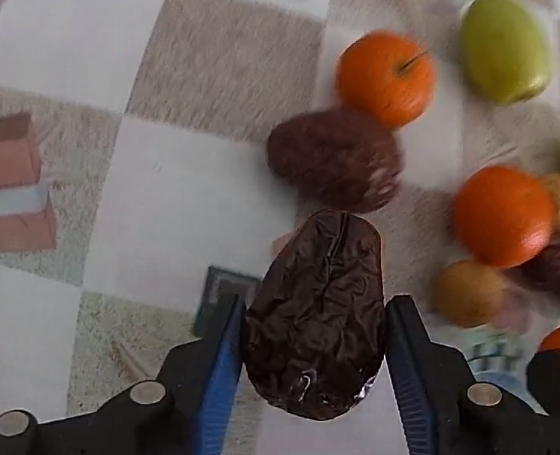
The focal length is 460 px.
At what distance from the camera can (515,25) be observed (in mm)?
160

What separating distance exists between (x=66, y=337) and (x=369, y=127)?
12.1cm

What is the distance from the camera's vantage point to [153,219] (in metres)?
0.152

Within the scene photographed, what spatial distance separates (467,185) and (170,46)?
0.123 metres

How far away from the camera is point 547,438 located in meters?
0.068

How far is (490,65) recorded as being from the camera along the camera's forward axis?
16.7 centimetres

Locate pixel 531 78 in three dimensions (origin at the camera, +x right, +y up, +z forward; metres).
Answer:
(0.104, 0.060, 0.164)

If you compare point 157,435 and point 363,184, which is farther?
point 363,184

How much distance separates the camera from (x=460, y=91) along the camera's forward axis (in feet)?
0.617

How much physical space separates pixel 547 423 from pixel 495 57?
146 millimetres

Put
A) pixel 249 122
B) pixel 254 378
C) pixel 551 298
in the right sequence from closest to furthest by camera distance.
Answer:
pixel 254 378 < pixel 249 122 < pixel 551 298

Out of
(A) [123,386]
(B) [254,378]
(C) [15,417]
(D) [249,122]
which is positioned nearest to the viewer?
(C) [15,417]

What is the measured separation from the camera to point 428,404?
0.077 metres

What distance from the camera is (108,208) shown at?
0.149 m

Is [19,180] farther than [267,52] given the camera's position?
No

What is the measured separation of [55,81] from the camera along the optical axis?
0.150 metres

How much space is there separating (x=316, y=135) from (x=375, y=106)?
0.088 ft

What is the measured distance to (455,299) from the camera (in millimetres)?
155

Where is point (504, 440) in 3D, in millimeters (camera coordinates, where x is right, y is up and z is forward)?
(36, -36, 64)

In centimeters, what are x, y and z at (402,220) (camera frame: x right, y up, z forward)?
(4.7, 0.2, 17.3)

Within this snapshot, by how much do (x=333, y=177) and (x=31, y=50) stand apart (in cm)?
12.3

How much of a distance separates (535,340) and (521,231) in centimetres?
6.3

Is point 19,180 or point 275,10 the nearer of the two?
point 19,180
